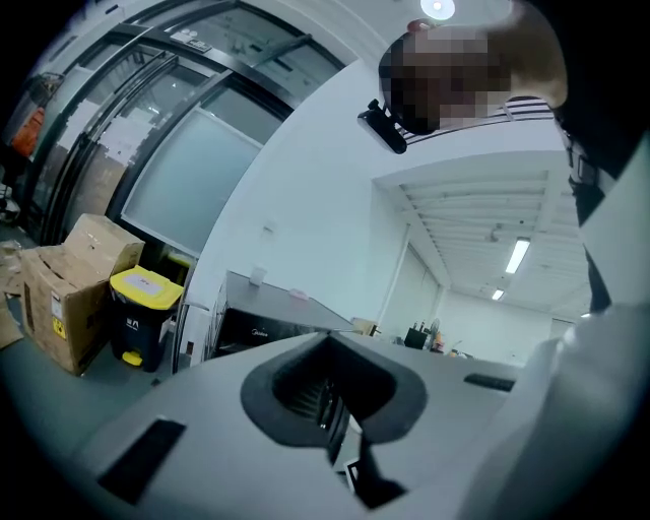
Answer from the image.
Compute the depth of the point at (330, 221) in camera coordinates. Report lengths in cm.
It's roughly 147.9cm from the lens.
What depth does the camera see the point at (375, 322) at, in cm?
Maybe 214.9cm.
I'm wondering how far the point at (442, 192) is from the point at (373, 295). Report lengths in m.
Just about 1.683m.
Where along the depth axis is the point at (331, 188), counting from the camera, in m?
The camera is 1.434m from the point at (331, 188).
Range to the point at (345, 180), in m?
The depth is 1.524m.
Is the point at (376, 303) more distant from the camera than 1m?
Yes
